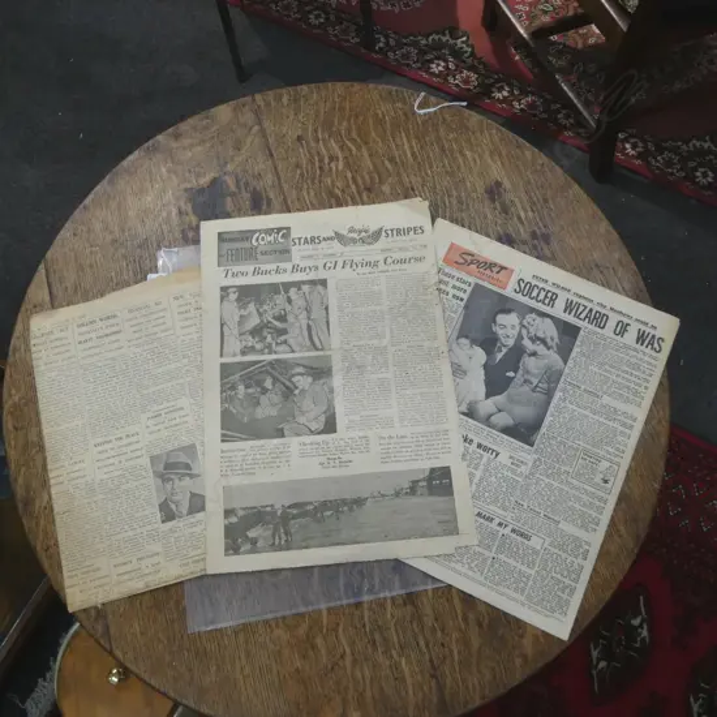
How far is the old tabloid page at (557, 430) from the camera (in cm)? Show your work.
Endpoints: (558, 266), (445, 583)
True size ~ 37.6 cm
Size in pixels = sqrt((558 - 445)**2 + (583 - 266)**2) = 337 px
Focal length ~ 740 px
Distance from the camera = focal length * true size / size in pixels = 740 * 37.6 / 337 = 82.6 cm
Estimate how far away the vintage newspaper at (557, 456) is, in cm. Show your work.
Endpoints: (558, 266), (445, 583)
True size ~ 37.6 cm
Size in pixels = sqrt((558 - 445)**2 + (583 - 266)**2) = 337 px
Distance from the camera = focal length * true size / size in pixels = 740 * 37.6 / 337 = 82.6 cm
